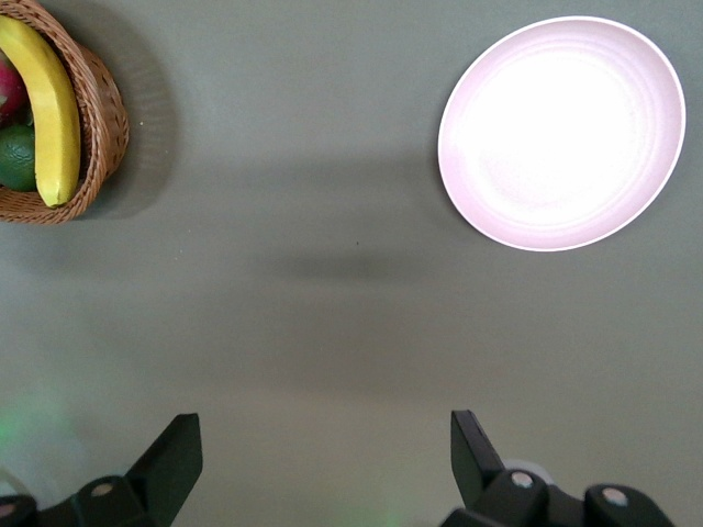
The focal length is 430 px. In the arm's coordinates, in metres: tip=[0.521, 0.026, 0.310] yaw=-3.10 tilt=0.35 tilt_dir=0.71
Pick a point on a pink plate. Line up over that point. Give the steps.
Pink plate: at (562, 129)
Spot straight below the gripper: (422, 228)
Error right in the picture ~ 0.121 m
Error up in the picture ~ 0.100 m
Picture right, in the arm's axes = (cos(yaw), sin(yaw)) = (cos(-3.10), sin(-3.10)) = (-0.999, -0.042)
Picture up, in the arm's axes = (-sin(yaw), cos(yaw)) = (0.042, -0.999)
Move = error right * picture right + error up * picture up = 0.121 * (-0.999, -0.042) + 0.100 * (0.042, -0.999) = (-0.117, -0.105) m
New position = tip + move = (0.521, 0.026) + (-0.117, -0.105) = (0.404, -0.079) m
Distance to move = sqrt((-0.117)**2 + (-0.105)**2) = 0.157 m
Lined up before the move (within 0.02 m)? 0.157 >= 0.02, so no
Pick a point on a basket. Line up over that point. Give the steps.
Basket: at (101, 109)
Spot straight below the gripper: (422, 228)
Error right in the picture ~ -0.317 m
Error up in the picture ~ 0.123 m
Picture right, in the arm's axes = (cos(yaw), sin(yaw)) = (cos(-3.10), sin(-3.10)) = (-0.999, -0.042)
Picture up, in the arm's axes = (-sin(yaw), cos(yaw)) = (0.042, -0.999)
Move = error right * picture right + error up * picture up = -0.317 * (-0.999, -0.042) + 0.123 * (0.042, -0.999) = (0.322, -0.110) m
New position = tip + move = (0.521, 0.026) + (0.322, -0.110) = (0.843, -0.084) m
Distance to move = sqrt(0.322**2 + (-0.110)**2) = 0.340 m
Lined up before the move (within 0.02 m)? 0.340 >= 0.02, so no
